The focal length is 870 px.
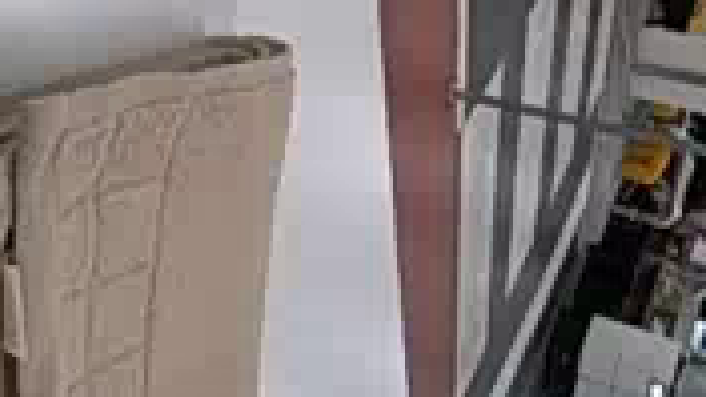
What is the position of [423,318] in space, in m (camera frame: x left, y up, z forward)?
(-0.304, -0.556, 4.268)

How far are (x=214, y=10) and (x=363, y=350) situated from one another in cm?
35.3

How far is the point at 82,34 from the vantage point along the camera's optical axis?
288mm

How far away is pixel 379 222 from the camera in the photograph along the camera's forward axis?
601 mm

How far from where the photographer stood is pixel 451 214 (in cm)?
423.2

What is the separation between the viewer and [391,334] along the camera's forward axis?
69.6cm

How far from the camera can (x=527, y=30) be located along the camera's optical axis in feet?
15.31

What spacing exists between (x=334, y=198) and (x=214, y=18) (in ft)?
0.61

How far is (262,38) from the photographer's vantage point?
38.6 centimetres

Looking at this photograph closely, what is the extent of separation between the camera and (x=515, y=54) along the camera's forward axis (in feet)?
14.96

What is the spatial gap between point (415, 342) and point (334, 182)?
12.428 ft

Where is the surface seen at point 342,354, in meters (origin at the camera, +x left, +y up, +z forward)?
(0.010, -0.106, 0.614)

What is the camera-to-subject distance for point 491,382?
6481 mm

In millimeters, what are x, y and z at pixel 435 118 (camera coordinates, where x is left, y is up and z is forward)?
(-312, 326, 3587)

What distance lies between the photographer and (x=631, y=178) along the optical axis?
9045 millimetres
